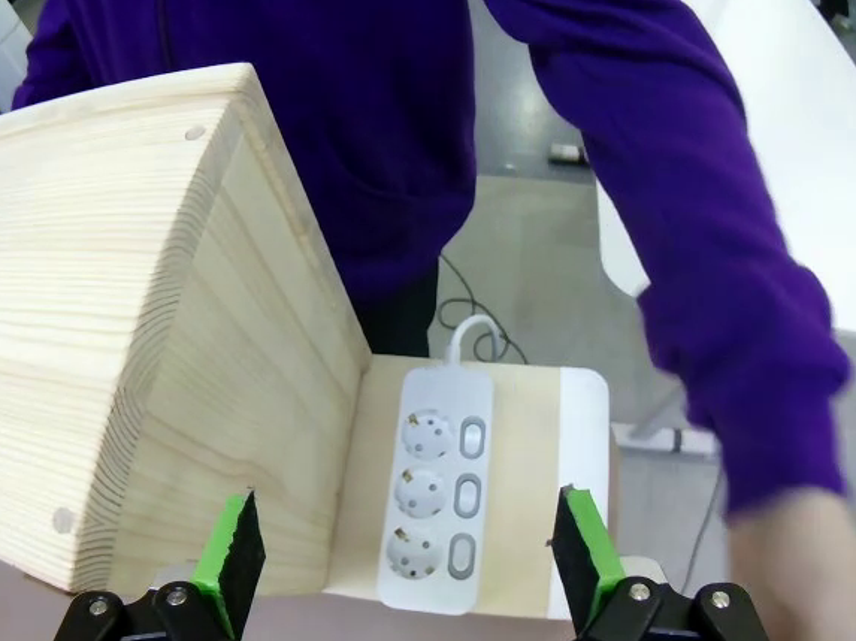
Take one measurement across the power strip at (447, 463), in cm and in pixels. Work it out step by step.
Actual size ≈ 6.7 cm
Endpoints: (394, 458), (488, 468)
Size in the image = √((488 − 394)² + (468 − 458)²) = 95 px
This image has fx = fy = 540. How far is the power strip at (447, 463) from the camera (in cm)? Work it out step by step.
Distance from the camera = focal length × actual size ÷ size in the image = 540 × 6.7 ÷ 95 = 38.1 cm
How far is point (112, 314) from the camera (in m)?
0.15
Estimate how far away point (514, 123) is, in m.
1.80
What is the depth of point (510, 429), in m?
0.42
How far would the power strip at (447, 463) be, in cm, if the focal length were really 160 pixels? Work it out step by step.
Distance from the camera = focal length × actual size ÷ size in the image = 160 × 6.7 ÷ 95 = 11.3 cm
